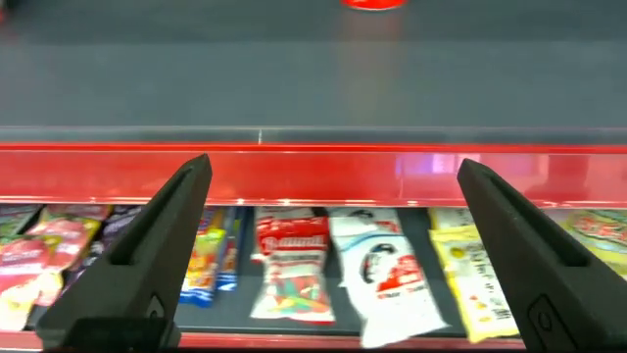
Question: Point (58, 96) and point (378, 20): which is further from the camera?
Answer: Point (378, 20), it's more distant.

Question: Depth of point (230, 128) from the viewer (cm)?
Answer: It's roughly 17.4 centimeters from the lens.

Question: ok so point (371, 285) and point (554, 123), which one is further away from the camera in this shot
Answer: Point (371, 285), by depth.

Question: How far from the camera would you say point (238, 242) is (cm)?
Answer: Around 50.6 centimeters.

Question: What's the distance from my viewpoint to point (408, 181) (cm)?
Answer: The depth is 17.2 centimeters.

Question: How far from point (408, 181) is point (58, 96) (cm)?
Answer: About 22.2 centimeters apart.

